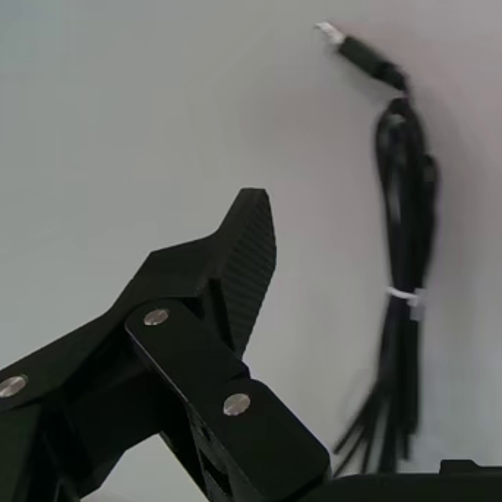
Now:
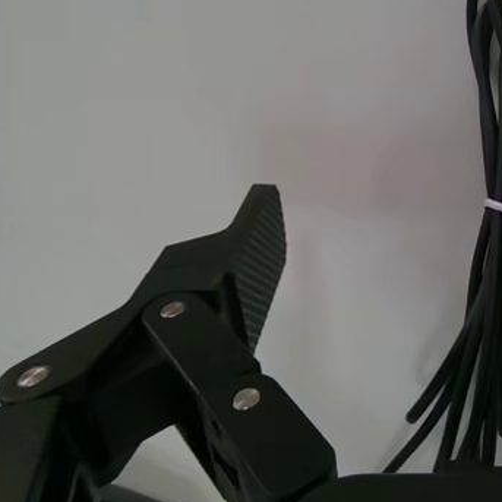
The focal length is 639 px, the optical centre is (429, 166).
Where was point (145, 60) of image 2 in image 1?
[124, 217]
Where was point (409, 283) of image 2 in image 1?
[339, 387]
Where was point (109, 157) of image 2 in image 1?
[92, 294]
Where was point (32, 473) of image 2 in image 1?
on the gripper
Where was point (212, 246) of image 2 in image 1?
on the gripper
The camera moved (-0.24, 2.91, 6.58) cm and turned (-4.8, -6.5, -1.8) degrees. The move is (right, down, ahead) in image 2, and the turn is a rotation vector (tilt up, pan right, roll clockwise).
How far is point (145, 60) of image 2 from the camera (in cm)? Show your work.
Match in image 1: (124, 217)
Lens distortion: small
With the camera's turn undone = (124, 217) rotated by (4.8, 6.5, 1.8) degrees = (209, 154)
Shift in y = 154 - 60 = 94 px
Pixels from centre = 154 - 166 = -12 px
Depth = (focal length · move down - pixels from centre · move ahead) / shift = (639 · 2.91 - (-12) · 6.58) / 94 = (1859.49 - (-78.96)) / 94 = 1938.45 / 94 = 20.6 cm
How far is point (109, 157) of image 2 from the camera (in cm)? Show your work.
Match in image 1: (92, 294)
Lens distortion: small
With the camera's turn undone = (92, 294) rotated by (4.8, 6.5, 1.8) degrees = (180, 225)
Shift in x = 180 - 109 = 71 px
Pixels from centre = 180 - 429 = -249 px
Depth = (focal length · move right - pixels from centre · move ahead) / shift = (639 · (-0.24) - (-249) · 6.58) / 71 = (-153.36 - (-1638.42)) / 71 = 1485.06 / 71 = 20.9 cm
